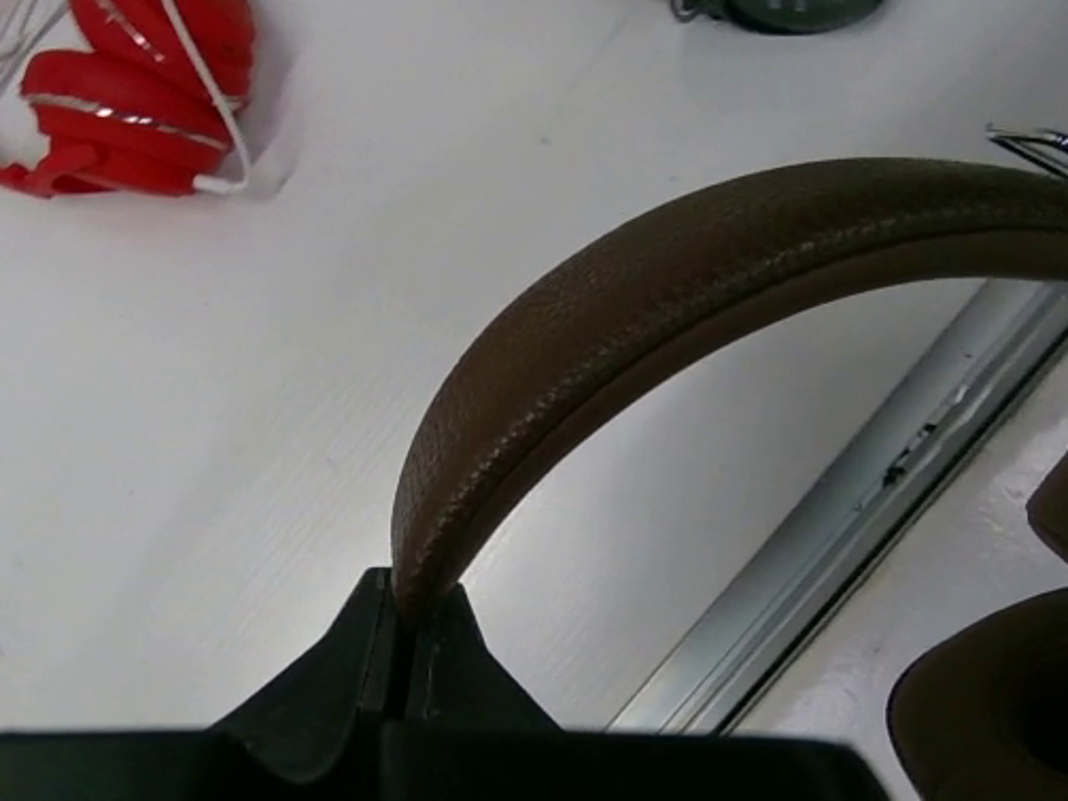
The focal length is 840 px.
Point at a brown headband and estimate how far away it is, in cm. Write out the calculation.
Location: (750, 251)
Endpoints: (401, 479), (1034, 175)
Apparent size = √((1034 - 401)² + (479 - 175)²) = 702 px
Real size ≈ 9.7 cm
Depth = focal length × real size / apparent size = 840 × 9.7 / 702 = 11.6 cm
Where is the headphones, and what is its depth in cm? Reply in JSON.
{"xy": [136, 113], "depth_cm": 35.5}
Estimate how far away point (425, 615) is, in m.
0.119
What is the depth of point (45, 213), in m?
0.441
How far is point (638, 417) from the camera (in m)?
0.389
